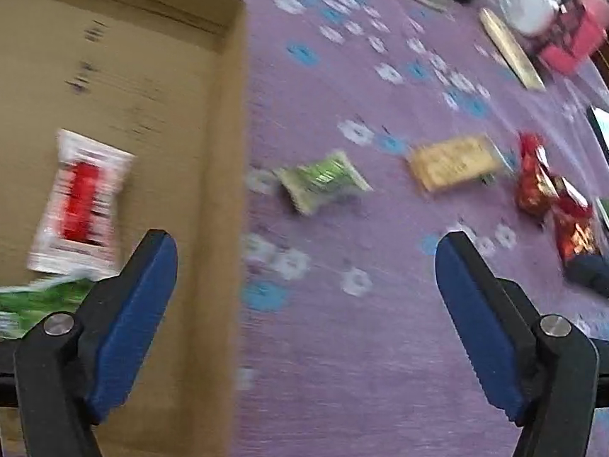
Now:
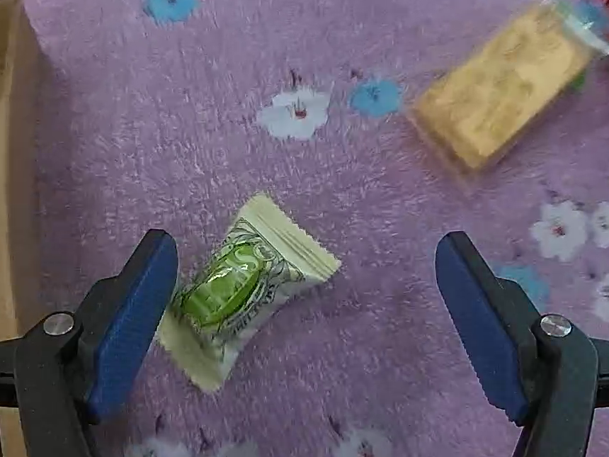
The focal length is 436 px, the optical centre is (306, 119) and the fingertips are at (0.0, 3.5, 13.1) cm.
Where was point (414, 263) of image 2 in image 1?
[394, 212]
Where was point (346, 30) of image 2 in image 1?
[387, 110]
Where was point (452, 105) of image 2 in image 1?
[428, 159]
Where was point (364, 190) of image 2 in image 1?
[380, 175]
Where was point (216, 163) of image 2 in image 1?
[317, 133]
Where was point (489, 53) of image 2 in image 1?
[451, 145]
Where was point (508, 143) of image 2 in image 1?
[448, 185]
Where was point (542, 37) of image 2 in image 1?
[478, 149]
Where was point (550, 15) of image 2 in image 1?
[486, 141]
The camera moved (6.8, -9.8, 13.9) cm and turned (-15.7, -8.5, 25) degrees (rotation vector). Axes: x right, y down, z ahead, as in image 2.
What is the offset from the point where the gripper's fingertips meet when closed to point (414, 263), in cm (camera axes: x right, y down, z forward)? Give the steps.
Match in image 1: (394, 212)
Lens distortion: small
Without the rotation = (394, 212) rotated by (15.7, 8.5, -25) degrees = (468, 34)
Parallax in y = 34 - 263 = -229 px
Pixels from centre = 34 - 119 = -85 px
Depth = (focal length * move down - pixels from centre * move ahead) / parallax = (436 * (-9.8) - (-85) * 13.9) / (-229) = (-4272.8 - (-1181.5)) / (-229) = -3091.3 / (-229) = 13.5 cm
Right of the camera ~ 3.6 cm
Down from the camera ~ 4.7 cm
Offset = (right, down, depth) - fingertips = (3.6, 4.7, 13.5) - (0.0, 3.5, 13.1) = (3.6, 1.2, 0.4) cm
Would closing now pinch that exact spot? maybe
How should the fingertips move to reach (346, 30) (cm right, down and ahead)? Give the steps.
Match in image 1: (387, 110)
Lens distortion: small
Without the rotation = (387, 110) rotated by (15.7, 8.5, -25) degrees = (421, -65)
Parallax in y = -65 - 30 = -95 px
Pixels from centre = -65 - 119 = -184 px
Depth = (focal length * move down - pixels from centre * move ahead) / parallax = (436 * (-9.8) - (-184) * 13.9) / (-95) = (-4272.8 - (-2557.6)) / (-95) = -1715.2 / (-95) = 18.1 cm
Right of the camera = (x - centre x) * depth / focal length = (346 - 306) * 18.1 / 436 = 1.7 cm
Down from the camera = (y - centre y) * depth / focal length = (30 - 119) * 18.1 / 436 = -3.7 cm
Offset = (right, down, depth) - fingertips = (1.7, -3.7, 18.1) - (0.0, 3.5, 13.1) = (1.7, -7.2, 5.0) cm
Would closing now pinch that exact spot? no
